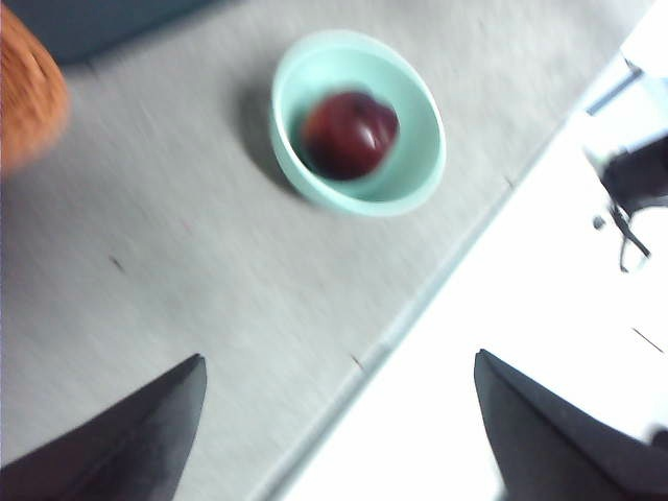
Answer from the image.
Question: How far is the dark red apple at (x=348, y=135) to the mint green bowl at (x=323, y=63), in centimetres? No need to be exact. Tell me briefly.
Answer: It's about 6 centimetres.

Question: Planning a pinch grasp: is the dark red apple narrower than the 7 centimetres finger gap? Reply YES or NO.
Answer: YES.

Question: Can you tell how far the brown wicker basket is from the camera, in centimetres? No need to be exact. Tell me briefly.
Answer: The camera is 21 centimetres from the brown wicker basket.

